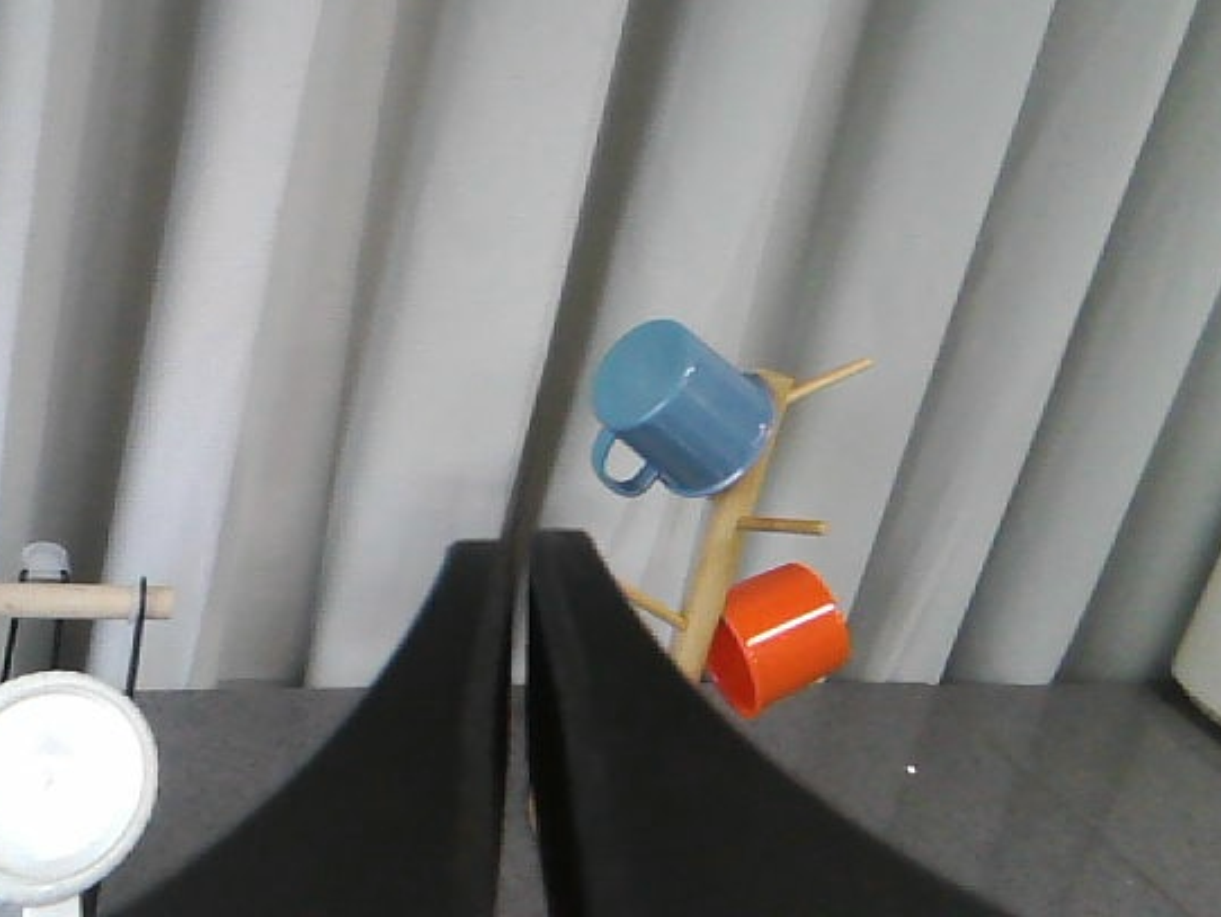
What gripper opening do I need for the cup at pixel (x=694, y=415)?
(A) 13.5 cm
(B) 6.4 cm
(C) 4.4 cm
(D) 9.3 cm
(D) 9.3 cm
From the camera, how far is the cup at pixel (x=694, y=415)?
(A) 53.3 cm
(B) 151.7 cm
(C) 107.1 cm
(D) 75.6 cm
(A) 53.3 cm
